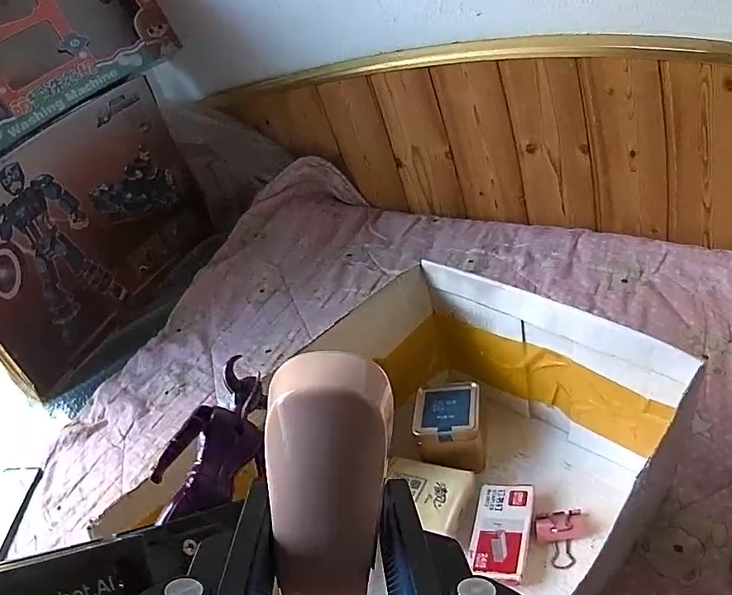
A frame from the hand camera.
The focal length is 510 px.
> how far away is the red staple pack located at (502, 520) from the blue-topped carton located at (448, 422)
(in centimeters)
It comes to 7.7 cm.
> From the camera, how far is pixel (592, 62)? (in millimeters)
453 mm.
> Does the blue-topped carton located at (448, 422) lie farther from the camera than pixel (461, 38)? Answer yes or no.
No.
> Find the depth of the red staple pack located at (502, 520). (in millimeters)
299 mm.
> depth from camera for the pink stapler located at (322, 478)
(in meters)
0.090 m.
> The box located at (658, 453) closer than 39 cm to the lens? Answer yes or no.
Yes.
